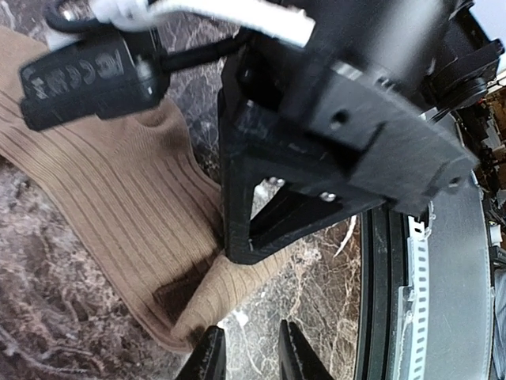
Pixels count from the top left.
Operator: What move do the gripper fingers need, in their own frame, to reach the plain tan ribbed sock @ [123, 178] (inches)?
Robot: Head 2.5 inches to the left, 1.6 inches up and 2.1 inches forward.
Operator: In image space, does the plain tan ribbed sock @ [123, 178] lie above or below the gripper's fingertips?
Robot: In the 2D image, the plain tan ribbed sock @ [123, 178] is above the gripper's fingertips.
